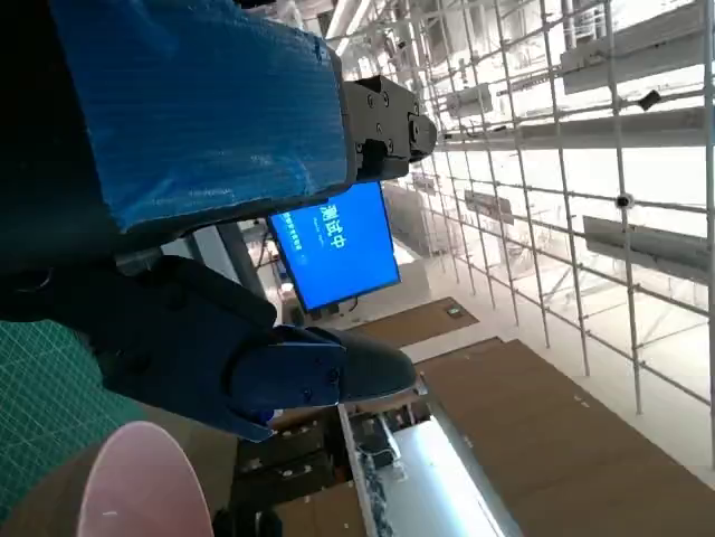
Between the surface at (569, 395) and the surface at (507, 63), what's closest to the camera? the surface at (569, 395)
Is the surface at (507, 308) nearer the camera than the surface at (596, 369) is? no
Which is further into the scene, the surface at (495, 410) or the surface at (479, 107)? the surface at (479, 107)
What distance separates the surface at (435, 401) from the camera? 10.2 feet
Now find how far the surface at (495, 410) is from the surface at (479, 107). 8.2 feet
